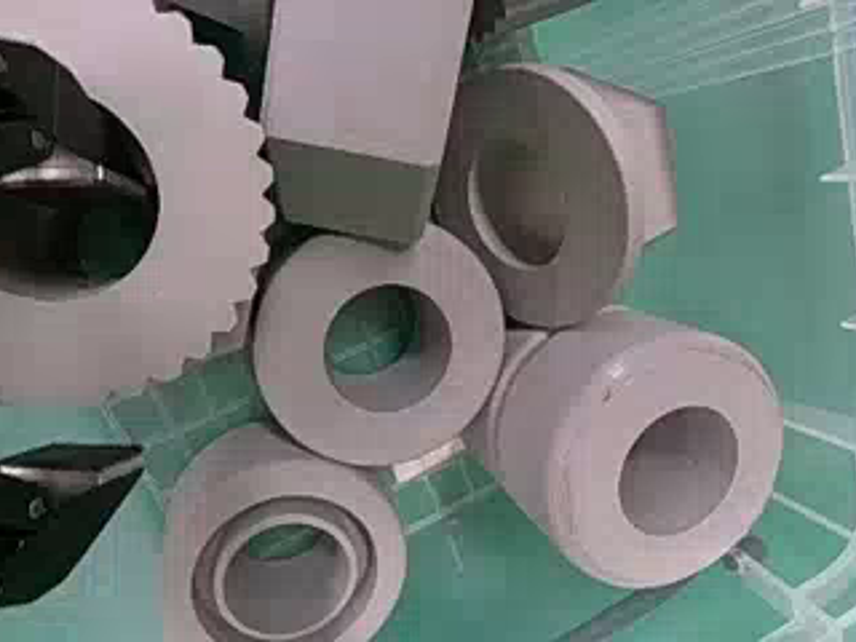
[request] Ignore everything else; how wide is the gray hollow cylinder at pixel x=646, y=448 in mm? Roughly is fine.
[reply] 102 millimeters
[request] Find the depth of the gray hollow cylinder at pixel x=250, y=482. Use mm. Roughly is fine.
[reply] 215 millimeters
